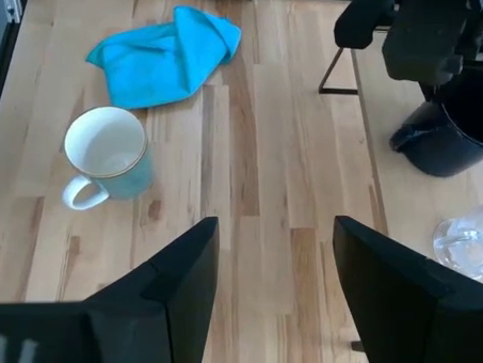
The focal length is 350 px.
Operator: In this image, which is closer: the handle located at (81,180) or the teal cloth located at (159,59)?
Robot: Comparing how far the handle located at (81,180) and the teal cloth located at (159,59) are from the camera, the nearer is the handle.
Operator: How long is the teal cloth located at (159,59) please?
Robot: The overall length of the teal cloth located at (159,59) works out to 248 millimeters.
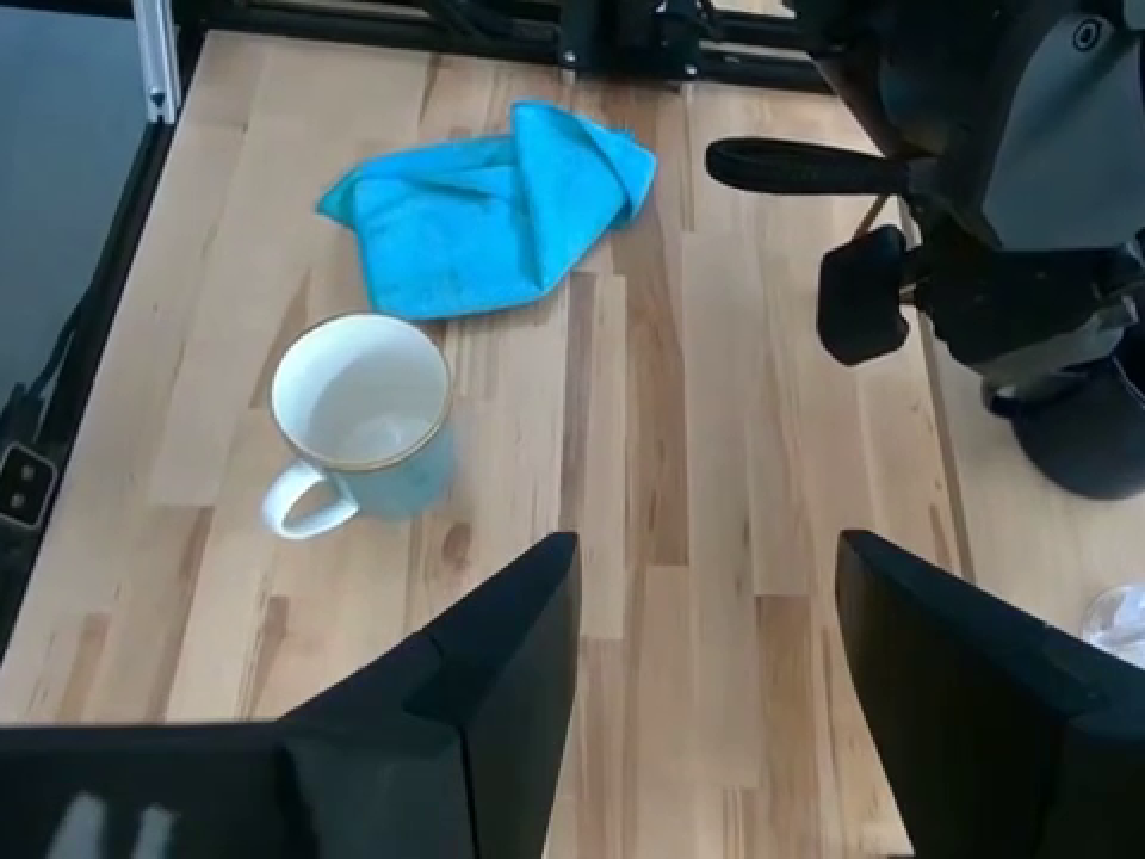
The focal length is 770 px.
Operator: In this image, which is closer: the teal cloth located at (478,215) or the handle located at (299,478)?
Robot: Comparing how far the teal cloth located at (478,215) and the handle located at (299,478) are from the camera, the nearer is the handle.
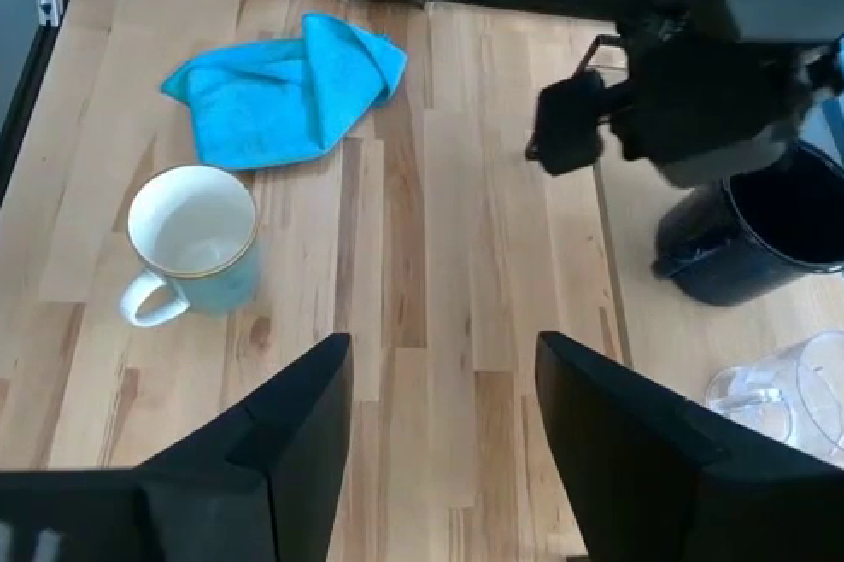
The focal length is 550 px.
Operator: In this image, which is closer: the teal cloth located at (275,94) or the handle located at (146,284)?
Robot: Comparing how far the teal cloth located at (275,94) and the handle located at (146,284) are from the camera, the nearer is the handle.
